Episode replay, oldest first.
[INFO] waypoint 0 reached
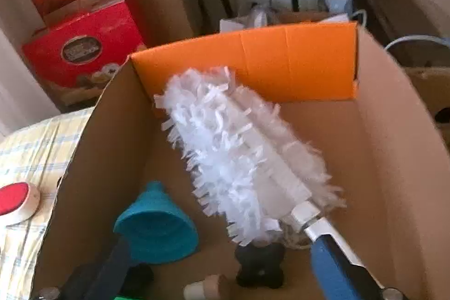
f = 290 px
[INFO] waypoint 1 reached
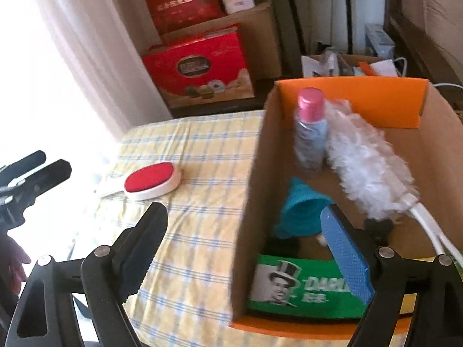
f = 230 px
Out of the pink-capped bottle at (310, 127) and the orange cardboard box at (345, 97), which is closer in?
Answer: pink-capped bottle
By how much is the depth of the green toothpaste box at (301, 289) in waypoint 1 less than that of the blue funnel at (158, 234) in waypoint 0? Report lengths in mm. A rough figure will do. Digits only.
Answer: 70
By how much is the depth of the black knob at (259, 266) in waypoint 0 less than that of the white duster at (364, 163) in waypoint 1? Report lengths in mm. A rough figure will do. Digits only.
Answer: 32
